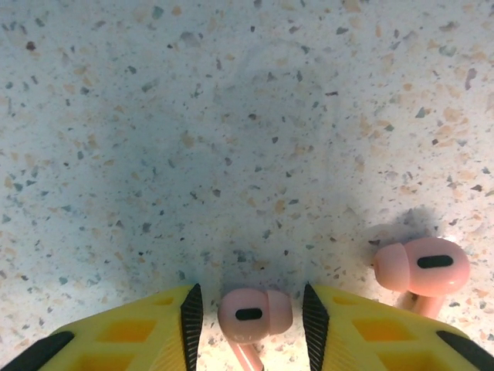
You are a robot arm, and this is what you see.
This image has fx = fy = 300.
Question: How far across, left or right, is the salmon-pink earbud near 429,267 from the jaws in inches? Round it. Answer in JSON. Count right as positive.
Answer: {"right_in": 2}

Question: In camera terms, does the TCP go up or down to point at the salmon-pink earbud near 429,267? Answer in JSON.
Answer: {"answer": "up"}

